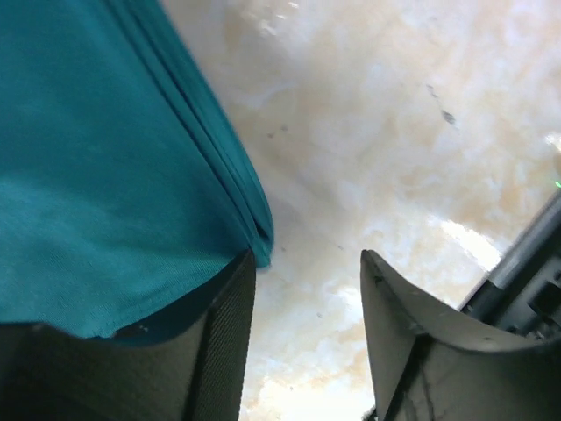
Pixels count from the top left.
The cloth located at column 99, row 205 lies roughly 77 mm from the fingertips.
